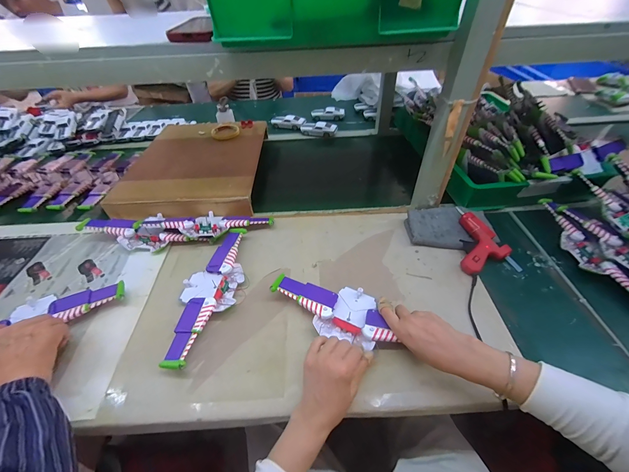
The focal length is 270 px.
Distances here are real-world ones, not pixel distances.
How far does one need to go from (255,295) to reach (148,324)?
0.20m

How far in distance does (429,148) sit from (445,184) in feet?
0.32

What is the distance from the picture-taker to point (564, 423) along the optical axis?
30.8cm

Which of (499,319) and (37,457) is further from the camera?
(499,319)

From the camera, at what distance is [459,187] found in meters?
0.65

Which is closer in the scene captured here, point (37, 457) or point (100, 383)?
point (37, 457)

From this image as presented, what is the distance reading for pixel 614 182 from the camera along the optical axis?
601 mm

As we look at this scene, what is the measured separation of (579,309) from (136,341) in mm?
781

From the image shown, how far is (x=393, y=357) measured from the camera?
0.42 metres

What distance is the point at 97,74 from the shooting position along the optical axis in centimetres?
46.1

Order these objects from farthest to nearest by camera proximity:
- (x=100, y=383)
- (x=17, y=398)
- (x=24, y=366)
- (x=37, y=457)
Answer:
(x=100, y=383), (x=24, y=366), (x=17, y=398), (x=37, y=457)

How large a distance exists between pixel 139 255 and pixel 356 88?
1.05 meters

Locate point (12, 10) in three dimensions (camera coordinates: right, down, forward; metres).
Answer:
(-1.221, -0.909, 1.089)

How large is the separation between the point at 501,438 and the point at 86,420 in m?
0.75

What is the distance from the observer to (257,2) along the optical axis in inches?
14.31

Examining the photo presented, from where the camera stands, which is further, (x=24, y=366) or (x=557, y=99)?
(x=557, y=99)

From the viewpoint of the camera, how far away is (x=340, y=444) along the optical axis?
0.72 meters

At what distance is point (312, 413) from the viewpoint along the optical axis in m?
0.35

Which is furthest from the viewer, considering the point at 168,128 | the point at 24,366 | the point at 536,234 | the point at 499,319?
the point at 168,128

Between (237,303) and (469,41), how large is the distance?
0.57m

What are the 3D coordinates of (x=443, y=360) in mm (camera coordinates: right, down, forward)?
(172, 166, 360)

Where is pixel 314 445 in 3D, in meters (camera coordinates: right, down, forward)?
(0.000, 0.260, 0.335)

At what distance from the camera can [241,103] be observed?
120.6 centimetres
